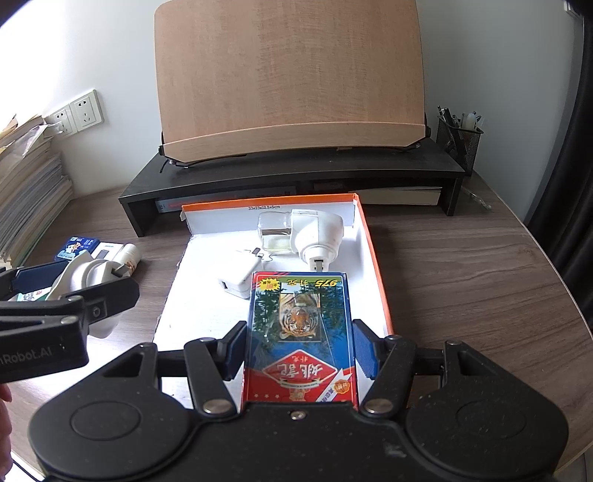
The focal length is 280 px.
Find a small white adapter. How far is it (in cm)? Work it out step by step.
Pixel: (237, 268)
Endpoints: (229, 292), (247, 250)
Span in the image = √((247 - 229)² + (292 - 250)²) = 46 px
True span ≈ 4.8 cm
Depth = focal length · true span / span in the image = 280 · 4.8 / 46 = 29.2 cm
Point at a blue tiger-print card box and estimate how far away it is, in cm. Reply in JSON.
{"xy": [299, 339], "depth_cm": 12.9}
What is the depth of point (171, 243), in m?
0.36
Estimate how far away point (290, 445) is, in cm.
4.6
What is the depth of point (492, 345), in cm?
21.7
